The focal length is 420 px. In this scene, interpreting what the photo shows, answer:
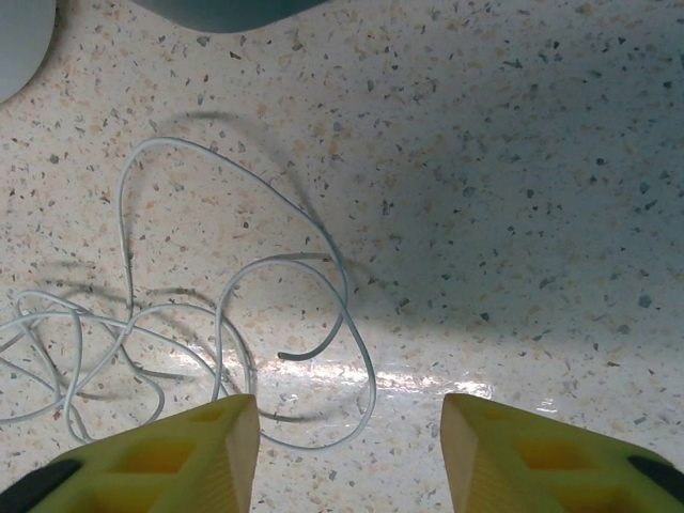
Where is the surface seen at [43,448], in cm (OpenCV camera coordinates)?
(-12.5, 7.8, 17.2)

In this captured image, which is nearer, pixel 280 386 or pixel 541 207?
pixel 541 207

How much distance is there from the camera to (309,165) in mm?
135

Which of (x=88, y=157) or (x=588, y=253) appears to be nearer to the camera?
(x=588, y=253)

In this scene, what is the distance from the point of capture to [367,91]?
12.8 cm

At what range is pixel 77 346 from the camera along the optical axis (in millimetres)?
138

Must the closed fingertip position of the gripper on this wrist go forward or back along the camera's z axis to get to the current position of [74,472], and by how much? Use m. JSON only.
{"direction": "back", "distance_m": 0.031}

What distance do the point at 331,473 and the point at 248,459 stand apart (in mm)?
74

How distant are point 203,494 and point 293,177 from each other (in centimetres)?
9.7

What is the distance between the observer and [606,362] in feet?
0.422

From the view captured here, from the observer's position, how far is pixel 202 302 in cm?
14.9

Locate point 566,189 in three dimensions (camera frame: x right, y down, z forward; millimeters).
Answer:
(66, -21, 123)

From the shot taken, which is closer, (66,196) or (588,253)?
(588,253)

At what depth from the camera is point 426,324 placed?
0.448ft

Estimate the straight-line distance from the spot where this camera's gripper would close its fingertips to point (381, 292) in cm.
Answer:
5.2

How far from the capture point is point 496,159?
12.5cm

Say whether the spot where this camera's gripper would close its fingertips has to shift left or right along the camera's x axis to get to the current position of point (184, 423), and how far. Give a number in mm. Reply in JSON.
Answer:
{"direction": "left", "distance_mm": 31}

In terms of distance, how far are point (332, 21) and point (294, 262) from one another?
75mm

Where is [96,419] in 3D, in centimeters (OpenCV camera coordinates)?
(-9.8, 6.3, 16.5)

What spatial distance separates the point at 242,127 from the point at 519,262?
0.323 ft

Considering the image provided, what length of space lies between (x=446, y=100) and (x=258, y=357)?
0.345 ft

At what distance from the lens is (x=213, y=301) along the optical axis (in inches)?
5.84

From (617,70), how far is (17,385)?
0.240 meters

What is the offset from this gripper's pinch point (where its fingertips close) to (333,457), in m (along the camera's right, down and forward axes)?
(-0.005, 0.036, 0.057)

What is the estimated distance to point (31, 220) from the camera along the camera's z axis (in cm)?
15.6
